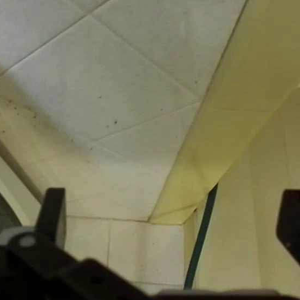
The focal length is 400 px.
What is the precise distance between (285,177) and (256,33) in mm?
584

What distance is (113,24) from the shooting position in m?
0.212

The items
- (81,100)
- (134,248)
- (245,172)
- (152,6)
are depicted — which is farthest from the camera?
(245,172)

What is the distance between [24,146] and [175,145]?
0.134 meters

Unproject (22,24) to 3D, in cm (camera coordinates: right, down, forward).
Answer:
(-6.9, -6.8, 21.0)

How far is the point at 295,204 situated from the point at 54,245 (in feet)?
0.301

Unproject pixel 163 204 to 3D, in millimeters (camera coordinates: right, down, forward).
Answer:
(16, 66, 487)

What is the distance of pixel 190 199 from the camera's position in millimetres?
466

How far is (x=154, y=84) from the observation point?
261 millimetres

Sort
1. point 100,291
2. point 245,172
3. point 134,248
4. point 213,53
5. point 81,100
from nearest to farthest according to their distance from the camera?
1. point 100,291
2. point 213,53
3. point 81,100
4. point 134,248
5. point 245,172

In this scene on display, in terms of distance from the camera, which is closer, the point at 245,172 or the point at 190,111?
the point at 190,111

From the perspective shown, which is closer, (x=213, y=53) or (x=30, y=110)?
(x=213, y=53)

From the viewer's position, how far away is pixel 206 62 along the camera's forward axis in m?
0.240

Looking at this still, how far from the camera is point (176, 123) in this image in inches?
12.04

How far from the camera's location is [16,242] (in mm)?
110

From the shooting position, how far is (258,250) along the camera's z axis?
0.621 metres

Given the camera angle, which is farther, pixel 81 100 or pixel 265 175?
pixel 265 175

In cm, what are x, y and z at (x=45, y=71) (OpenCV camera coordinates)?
(-6.6, -5.0, 24.7)

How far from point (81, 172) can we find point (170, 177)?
0.092 metres

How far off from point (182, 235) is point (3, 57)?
41.5 cm

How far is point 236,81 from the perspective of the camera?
255mm

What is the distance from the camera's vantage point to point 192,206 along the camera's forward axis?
492 millimetres

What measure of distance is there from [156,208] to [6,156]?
213mm
